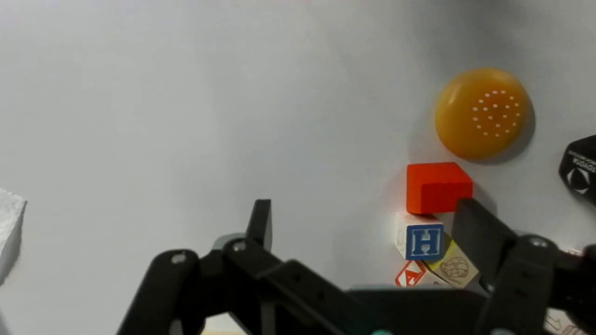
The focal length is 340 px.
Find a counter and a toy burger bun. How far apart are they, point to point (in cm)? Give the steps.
Counter: at (140, 116), depth ≈ 26.6 cm
Toy burger bun: at (483, 113), depth ≈ 24.9 cm
Offset across the image ≈ 25.8 cm
Depth offset = 26.6 - 24.9 = 1.7 cm
Straight-line distance = sqrt(offset across the image^2 + depth offset^2) = sqrt(25.8^2 + 1.7^2) = 25.9 cm
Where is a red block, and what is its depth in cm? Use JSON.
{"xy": [438, 188], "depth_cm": 24.6}
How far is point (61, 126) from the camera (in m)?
0.268
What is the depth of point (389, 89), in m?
0.262
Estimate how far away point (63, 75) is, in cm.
25.9
